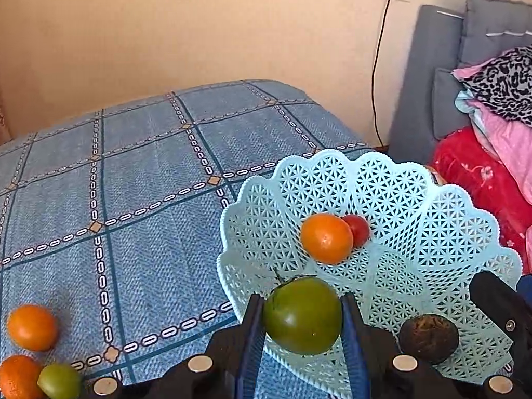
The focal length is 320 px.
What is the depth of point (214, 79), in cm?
103.6
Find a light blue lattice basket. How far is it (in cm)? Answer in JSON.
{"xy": [440, 236], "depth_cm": 26.2}
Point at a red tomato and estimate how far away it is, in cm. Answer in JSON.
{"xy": [357, 229], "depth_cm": 25.2}
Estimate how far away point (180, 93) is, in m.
0.468
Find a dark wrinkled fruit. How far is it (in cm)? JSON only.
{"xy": [427, 337], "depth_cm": 17.7}
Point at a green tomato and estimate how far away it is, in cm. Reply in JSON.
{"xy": [302, 316], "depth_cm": 10.4}
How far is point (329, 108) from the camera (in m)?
1.356
